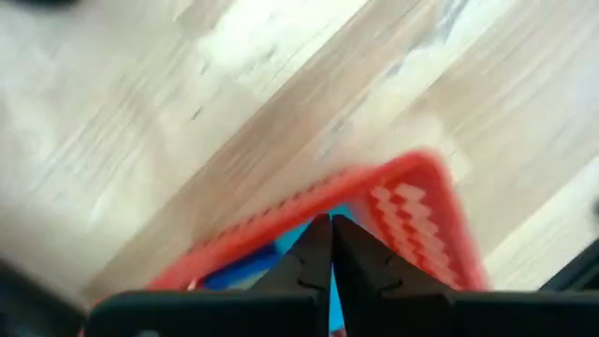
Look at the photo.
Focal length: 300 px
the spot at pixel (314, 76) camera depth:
13 cm
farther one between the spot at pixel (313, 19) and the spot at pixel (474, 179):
the spot at pixel (474, 179)
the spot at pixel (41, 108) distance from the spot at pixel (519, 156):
21 cm
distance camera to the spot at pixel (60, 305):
14 cm
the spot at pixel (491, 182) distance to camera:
15 cm
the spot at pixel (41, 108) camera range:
12 cm
